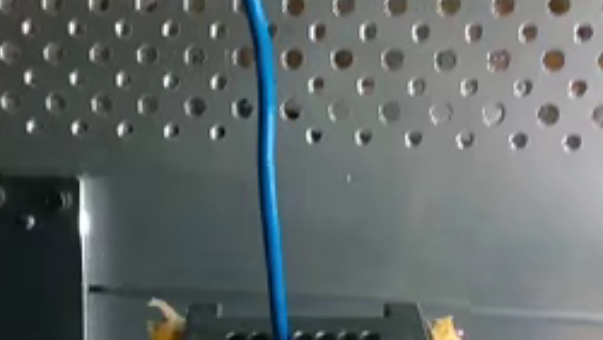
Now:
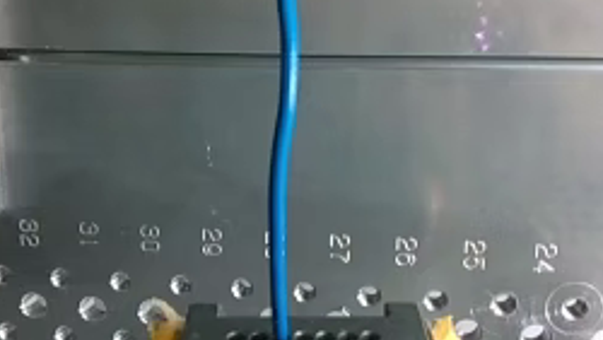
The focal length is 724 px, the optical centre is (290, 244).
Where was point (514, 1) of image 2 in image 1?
[449, 272]
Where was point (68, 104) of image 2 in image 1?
[144, 324]
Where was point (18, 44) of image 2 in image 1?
[111, 283]
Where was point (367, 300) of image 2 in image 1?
out of view
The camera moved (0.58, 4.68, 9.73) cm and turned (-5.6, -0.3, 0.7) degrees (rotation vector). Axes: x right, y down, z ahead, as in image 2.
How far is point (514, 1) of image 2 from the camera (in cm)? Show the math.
Match in image 1: (449, 272)
Lens distortion: small
Corrected for the turn = (449, 272) rotated by (5.6, 0.3, -0.7) degrees = (453, 199)
Shift in y = 199 − 1 = 198 px
Pixels from centre = 199 − 244 = -45 px
Depth = (focal length × move down − pixels from centre × move ahead) / shift = (724 × 4.68 − (-45) × 9.73) / 198 = (3388.32 − (-437.85)) / 198 = 3826.17 / 198 = 19.3 cm
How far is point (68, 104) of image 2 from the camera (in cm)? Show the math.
Match in image 1: (144, 324)
Lens distortion: small
Corrected for the turn = (144, 324) rotated by (5.6, 0.3, -0.7) degrees = (149, 255)
Shift in y = 255 − 104 = 151 px
Pixels from centre = 255 − 244 = 11 px
Depth = (focal length × move down − pixels from centre × move ahead) / shift = (724 × 4.68 − 11 × 9.73) / 151 = (3388.32 − 107.03) / 151 = 3281.29 / 151 = 21.7 cm
